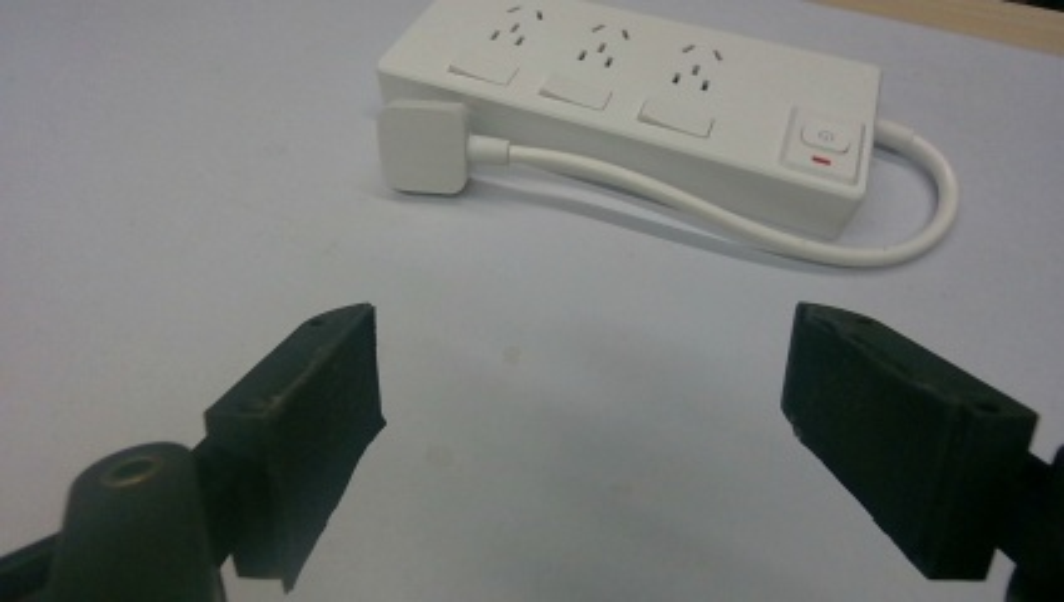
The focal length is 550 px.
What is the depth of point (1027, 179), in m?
0.236
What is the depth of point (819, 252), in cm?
20.7
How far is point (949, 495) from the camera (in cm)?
6.7
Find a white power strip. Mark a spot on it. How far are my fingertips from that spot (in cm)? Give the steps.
Where the fingertips would meet: at (574, 332), depth: about 11.2 cm
White power strip: at (726, 114), depth: about 22.5 cm
Ahead = object depth - fingertip depth = 22.5 - 11.2 = 11.3 cm
Right of the fingertips: about 7.2 cm
Down from the fingertips: about -8.3 cm
Total distance = sqrt(ahead^2 + right^2 + down^2) = sqrt(11.3^2 + 7.2^2 + (-8.3)^2) = 15.8 cm
